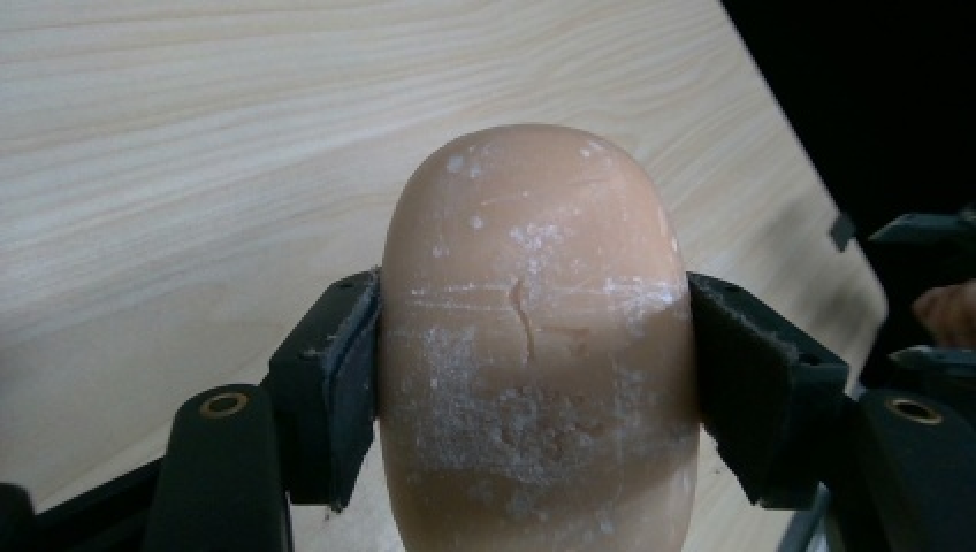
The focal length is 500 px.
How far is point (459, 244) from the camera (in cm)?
7.9
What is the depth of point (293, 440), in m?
0.07
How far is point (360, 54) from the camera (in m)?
0.22
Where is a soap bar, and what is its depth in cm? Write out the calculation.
Position in the image: (539, 419)
Edges: (380, 338), (691, 338)
Size in pixels = 691 − 380 = 311 px
Actual size ≈ 5.1 cm
Depth = focal length × actual size ÷ size in pixels = 500 × 5.1 ÷ 311 = 8.2 cm
